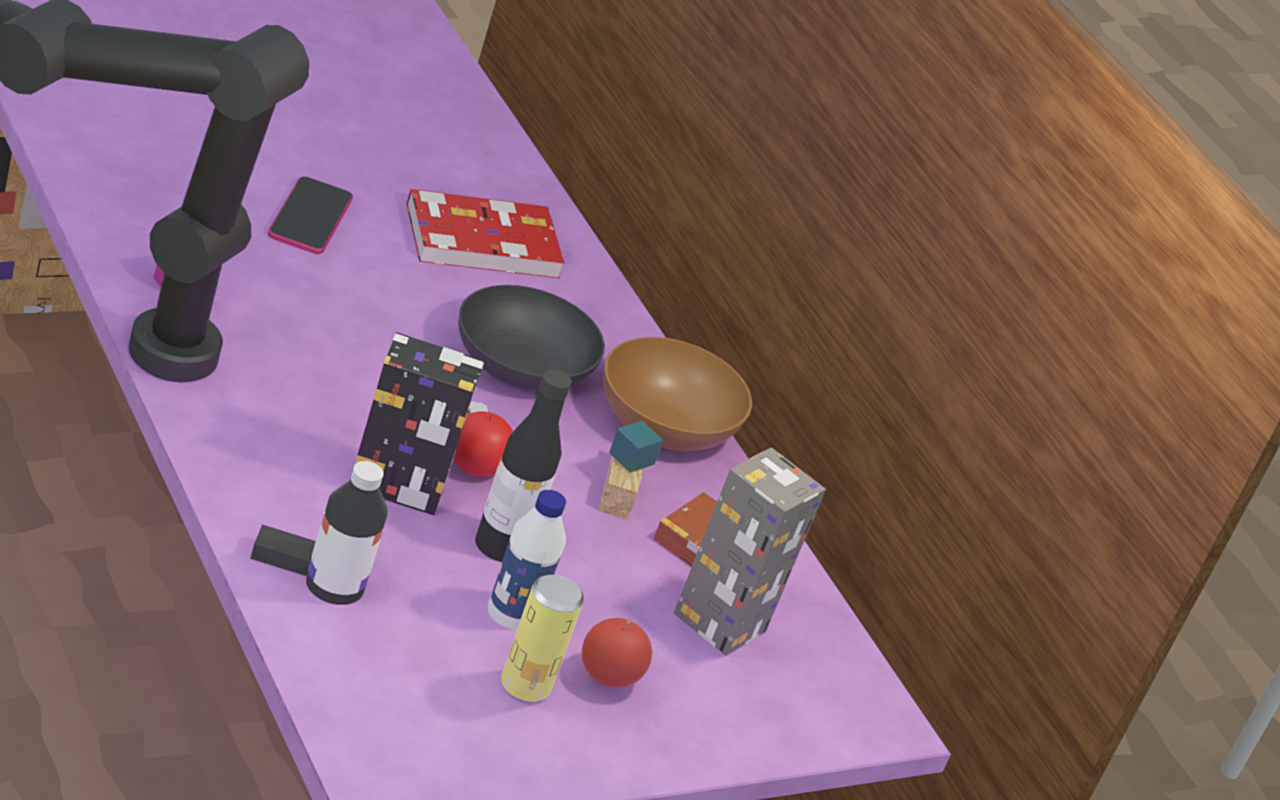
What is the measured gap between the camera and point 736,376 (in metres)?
3.25

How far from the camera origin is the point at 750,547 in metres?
2.86

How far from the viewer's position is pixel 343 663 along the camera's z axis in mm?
2754

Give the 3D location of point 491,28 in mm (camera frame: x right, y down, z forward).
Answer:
(-227, -568, 4199)

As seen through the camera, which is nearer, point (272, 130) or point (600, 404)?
point (600, 404)

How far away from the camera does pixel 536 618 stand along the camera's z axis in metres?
2.72

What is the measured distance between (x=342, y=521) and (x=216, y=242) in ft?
1.23

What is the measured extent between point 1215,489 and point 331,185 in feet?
3.92

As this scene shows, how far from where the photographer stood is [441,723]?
107.33 inches

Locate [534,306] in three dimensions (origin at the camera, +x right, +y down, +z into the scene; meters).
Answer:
(-0.127, -0.112, 3.295)

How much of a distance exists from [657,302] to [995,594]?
2.710 feet

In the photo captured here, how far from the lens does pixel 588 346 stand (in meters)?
3.26

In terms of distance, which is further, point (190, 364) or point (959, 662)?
point (959, 662)

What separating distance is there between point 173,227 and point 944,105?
0.91m

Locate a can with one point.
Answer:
(542,638)

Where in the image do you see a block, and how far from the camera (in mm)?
[636,446], 3050 mm

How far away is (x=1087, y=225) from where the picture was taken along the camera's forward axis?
299.4 cm

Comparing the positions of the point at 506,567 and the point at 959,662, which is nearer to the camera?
the point at 506,567

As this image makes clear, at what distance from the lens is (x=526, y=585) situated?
111.51 inches
